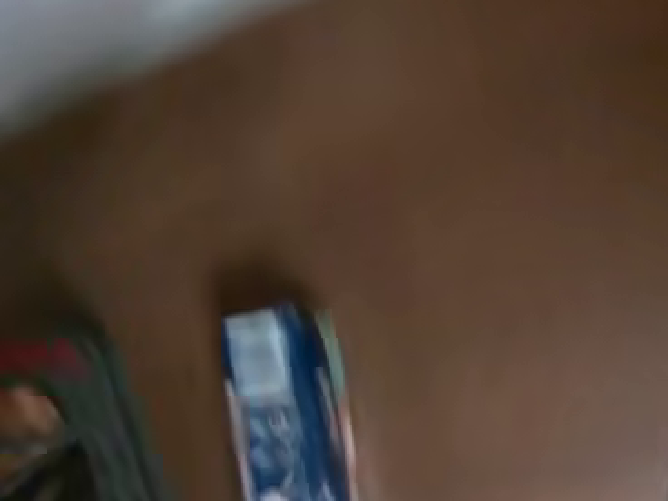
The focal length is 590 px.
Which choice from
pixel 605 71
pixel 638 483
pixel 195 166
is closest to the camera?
pixel 638 483

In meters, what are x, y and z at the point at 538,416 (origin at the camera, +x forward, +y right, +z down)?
(0.356, 0.128, 0.104)

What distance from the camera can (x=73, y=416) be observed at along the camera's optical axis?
38.2cm

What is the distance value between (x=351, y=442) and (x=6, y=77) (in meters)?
0.40

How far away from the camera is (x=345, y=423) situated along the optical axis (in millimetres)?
395

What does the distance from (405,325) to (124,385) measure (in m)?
0.21

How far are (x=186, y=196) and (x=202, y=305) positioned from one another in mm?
83

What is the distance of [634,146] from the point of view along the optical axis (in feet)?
1.17

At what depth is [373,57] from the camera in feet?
1.38

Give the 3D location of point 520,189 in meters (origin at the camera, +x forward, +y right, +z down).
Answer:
(0.377, 0.122, -0.040)

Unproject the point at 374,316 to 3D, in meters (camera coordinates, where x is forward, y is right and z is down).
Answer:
(0.398, 0.029, 0.045)

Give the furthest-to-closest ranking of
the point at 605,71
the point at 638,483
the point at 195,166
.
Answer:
the point at 195,166, the point at 605,71, the point at 638,483

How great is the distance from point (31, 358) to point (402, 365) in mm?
227

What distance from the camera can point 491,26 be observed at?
1.300 feet

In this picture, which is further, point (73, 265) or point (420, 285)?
point (73, 265)

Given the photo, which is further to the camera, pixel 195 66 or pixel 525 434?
pixel 195 66

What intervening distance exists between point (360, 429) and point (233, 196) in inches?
7.46

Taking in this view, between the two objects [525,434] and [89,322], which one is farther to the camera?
[89,322]

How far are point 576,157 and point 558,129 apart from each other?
2.2cm

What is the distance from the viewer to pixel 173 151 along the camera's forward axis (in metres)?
0.46

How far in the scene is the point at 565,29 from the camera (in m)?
0.38

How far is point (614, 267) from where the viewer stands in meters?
0.35

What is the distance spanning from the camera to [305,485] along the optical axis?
32.4cm
